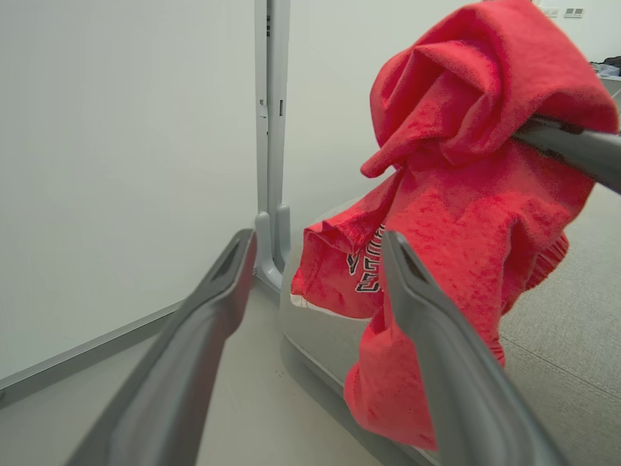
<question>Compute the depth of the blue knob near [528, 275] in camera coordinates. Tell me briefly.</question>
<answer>No blue knob in view, so I can't say.</answer>
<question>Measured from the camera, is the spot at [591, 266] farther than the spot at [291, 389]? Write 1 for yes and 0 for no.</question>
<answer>0</answer>
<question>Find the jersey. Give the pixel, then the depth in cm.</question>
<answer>[478, 206], 13.1 cm</answer>
